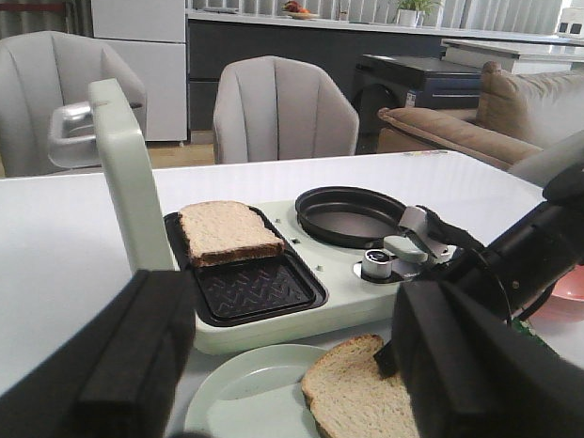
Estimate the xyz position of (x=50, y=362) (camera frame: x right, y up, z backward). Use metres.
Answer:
(-0.039, -0.023, -0.076)

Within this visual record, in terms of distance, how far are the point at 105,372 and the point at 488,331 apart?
0.214 feet

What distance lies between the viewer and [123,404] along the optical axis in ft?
0.233

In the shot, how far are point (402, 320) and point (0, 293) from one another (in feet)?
1.866

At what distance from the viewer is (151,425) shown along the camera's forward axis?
3.22 inches

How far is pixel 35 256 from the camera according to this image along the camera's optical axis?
0.619 m

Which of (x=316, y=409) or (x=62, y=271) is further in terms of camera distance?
(x=62, y=271)

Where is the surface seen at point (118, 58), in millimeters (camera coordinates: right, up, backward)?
(-615, 567, -1624)

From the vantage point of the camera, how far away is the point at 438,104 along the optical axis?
7.009 feet

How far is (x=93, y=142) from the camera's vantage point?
0.345m

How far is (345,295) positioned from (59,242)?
0.420 metres

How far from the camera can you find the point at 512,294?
38.1 cm

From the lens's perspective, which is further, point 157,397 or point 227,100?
point 227,100

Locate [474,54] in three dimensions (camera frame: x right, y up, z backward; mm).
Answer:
(981, 888, -2453)

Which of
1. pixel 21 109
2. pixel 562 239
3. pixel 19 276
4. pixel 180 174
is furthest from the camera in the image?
pixel 21 109

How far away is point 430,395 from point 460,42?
2.831 metres

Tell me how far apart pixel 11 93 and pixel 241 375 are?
1383 millimetres

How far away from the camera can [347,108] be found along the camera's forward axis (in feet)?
4.757

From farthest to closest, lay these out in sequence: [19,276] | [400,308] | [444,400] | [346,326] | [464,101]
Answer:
[464,101] > [19,276] > [346,326] > [400,308] > [444,400]

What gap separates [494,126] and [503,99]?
0.115 meters

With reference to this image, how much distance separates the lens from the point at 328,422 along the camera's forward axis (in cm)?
38.9

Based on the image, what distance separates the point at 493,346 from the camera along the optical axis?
8.1 cm
